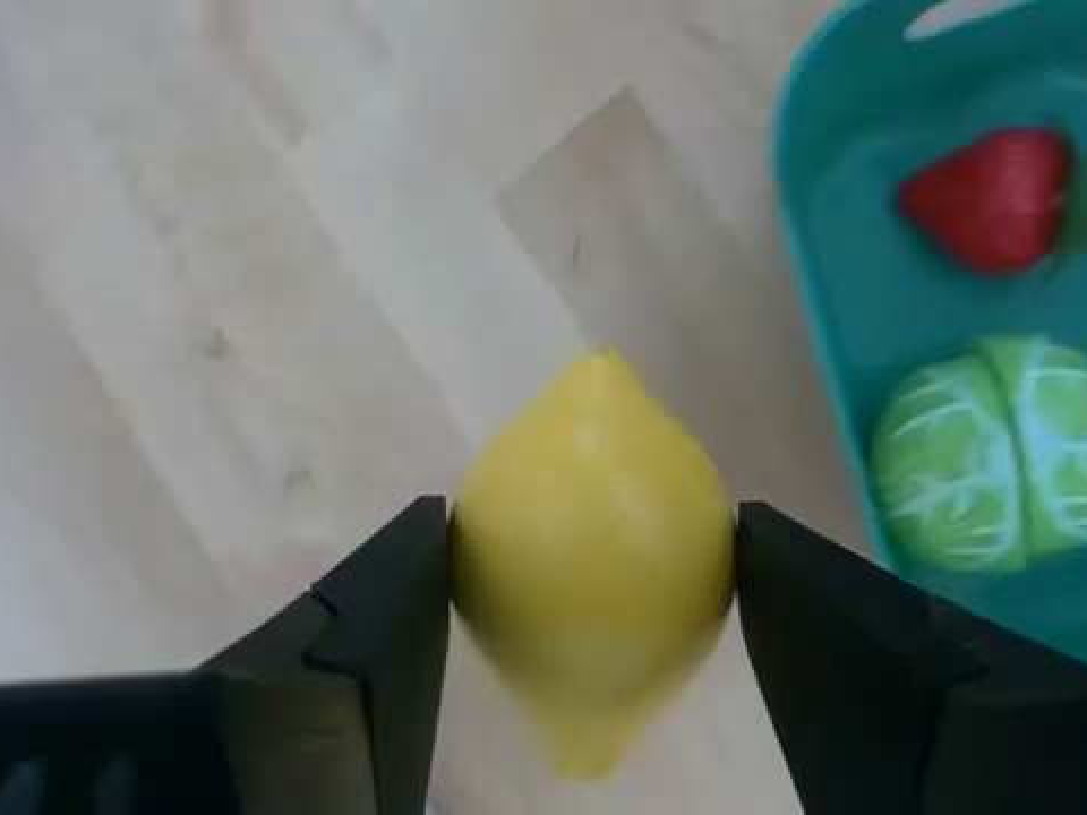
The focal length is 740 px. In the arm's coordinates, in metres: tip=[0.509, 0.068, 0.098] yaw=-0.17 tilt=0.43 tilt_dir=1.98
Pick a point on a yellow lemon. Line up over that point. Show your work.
Yellow lemon: at (594, 508)
Going straight down, the gripper lands at: (610, 543)
Error right in the picture ≈ 0.001 m
Error up in the picture ≈ 0.007 m
Picture right, in the arm's axes = (cos(yaw), sin(yaw)) = (cos(-0.17), sin(-0.17)) = (0.986, -0.169)
Picture up, in the arm's axes = (-sin(yaw), cos(yaw)) = (0.169, 0.986)
Move = error right * picture right + error up * picture up = 0.001 * (0.986, -0.169) + 0.007 * (0.169, 0.986) = (0.002, 0.007) m
New position = tip + move = (0.509, 0.068) + (0.002, 0.007) = (0.511, 0.075) m
Distance to move = sqrt(0.002^2 + 0.007^2) = 0.007 m
Already lined up (within 0.02 m)? 0.007 < 0.02, so yes
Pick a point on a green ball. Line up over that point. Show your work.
Green ball: at (1006, 438)
Going straight down, the gripper lands at: (610, 543)
Error right in the picture ≈ 0.070 m
Error up in the picture ≈ 0.014 m
Picture right, in the arm's axes = (cos(yaw), sin(yaw)) = (cos(-0.17), sin(-0.17)) = (0.986, -0.169)
Picture up, in the arm's axes = (-sin(yaw), cos(yaw)) = (0.169, 0.986)
Move = error right * picture right + error up * picture up = 0.070 * (0.986, -0.169) + 0.014 * (0.169, 0.986) = (0.071, 0.002) m
New position = tip + move = (0.509, 0.068) + (0.071, 0.002) = (0.580, 0.070) m
Distance to move = sqrt(0.071^2 + 0.002^2) = 0.071 m
Already lined up (within 0.02 m)? 0.071 >= 0.02, so no
